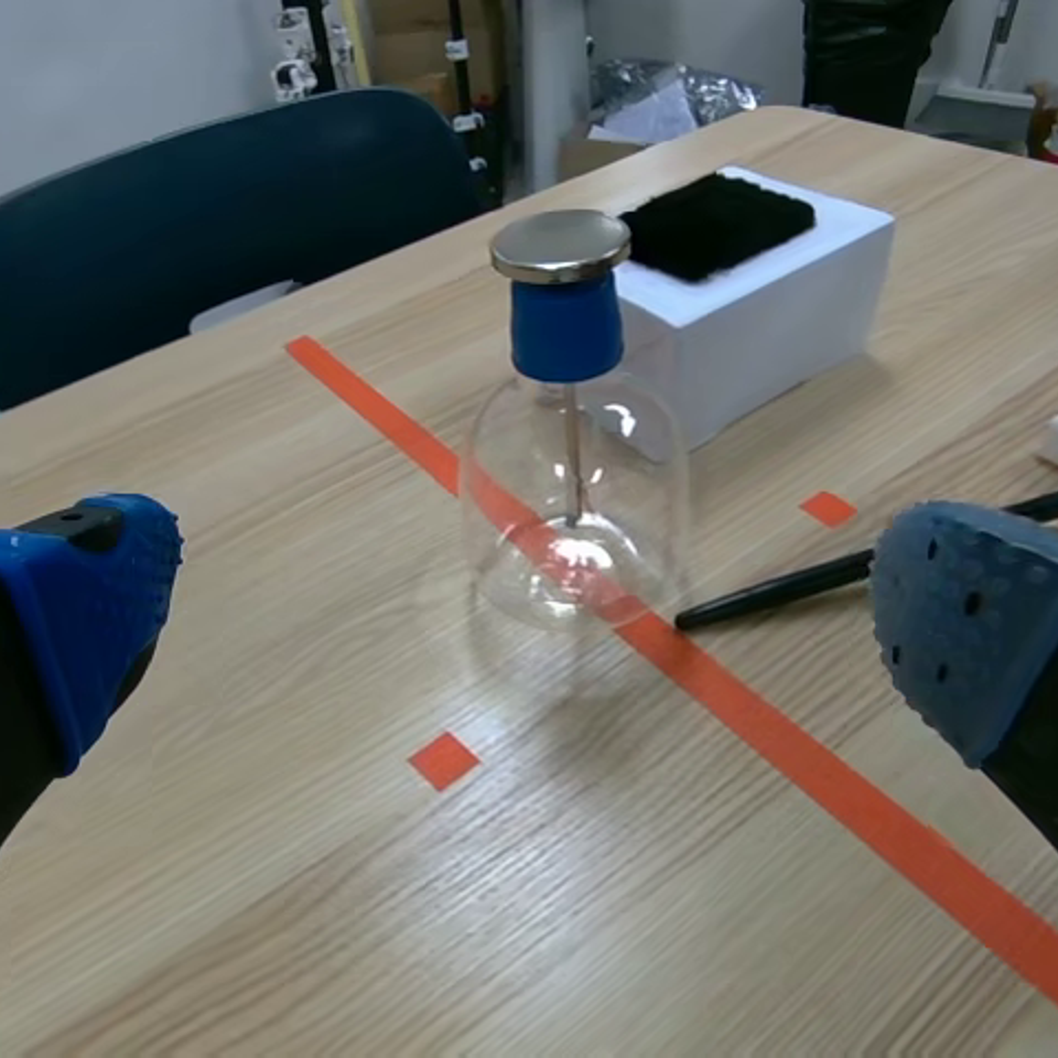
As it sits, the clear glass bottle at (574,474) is 155 mm tall.
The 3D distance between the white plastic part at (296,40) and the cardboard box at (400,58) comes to 680 mm.
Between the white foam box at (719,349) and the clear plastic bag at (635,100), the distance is 2028 mm.
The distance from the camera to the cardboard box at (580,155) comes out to 2183 mm.
